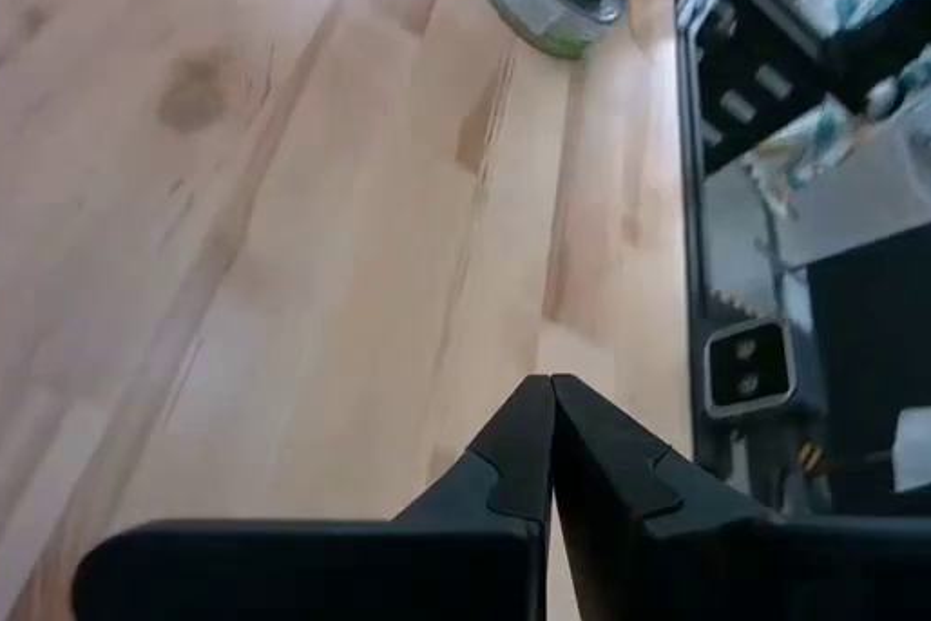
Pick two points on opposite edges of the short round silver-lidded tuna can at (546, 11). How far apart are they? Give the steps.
Physical size: about 7.2 cm
Endpoints: (491, 0), (610, 24)
Apparent size = sqrt((610 - 491)^2 + (24 - 0)^2) = 121 px
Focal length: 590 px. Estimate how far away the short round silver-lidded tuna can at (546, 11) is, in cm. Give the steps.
Depth = focal length * physical size / apparent size = 590 * 7.2 / 121 = 35.1 cm
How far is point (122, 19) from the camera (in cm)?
20.0
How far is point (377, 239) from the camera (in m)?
0.225
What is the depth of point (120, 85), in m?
0.191
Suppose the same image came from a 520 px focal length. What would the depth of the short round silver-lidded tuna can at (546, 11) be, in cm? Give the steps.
Depth = focal length * physical size / apparent size = 520 * 7.2 / 121 = 30.9 cm
